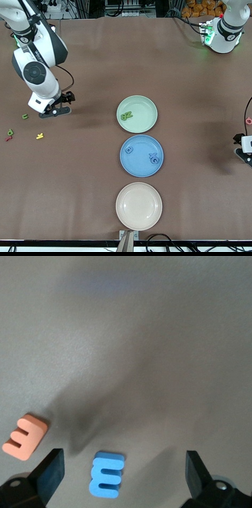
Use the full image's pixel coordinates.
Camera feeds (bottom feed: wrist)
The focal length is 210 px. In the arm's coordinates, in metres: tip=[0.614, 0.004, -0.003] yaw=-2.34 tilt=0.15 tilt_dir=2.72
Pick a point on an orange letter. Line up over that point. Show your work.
Orange letter: pixel (24, 435)
Where the gripper would land: (125, 460)
Offset right in the picture ≈ -0.073 m
Offset up in the picture ≈ 0.027 m
Picture right, in the arm's axes = (cos(yaw), sin(yaw)) = (cos(-2.34), sin(-2.34)) = (-0.696, -0.718)
Picture up, in the arm's axes = (-sin(yaw), cos(yaw)) = (0.718, -0.696)
Move = offset right × picture right + offset up × picture up = -0.073 × (-0.696, -0.718) + 0.027 × (0.718, -0.696) = (0.070, 0.034) m
Goal = tip + move = (0.614, 0.004) + (0.070, 0.034) = (0.684, 0.038) m
Length of the move = √(0.070² + 0.034²) = 0.078 m
Lined up already (within 0.02 m)? 0.078 ≥ 0.02, so no
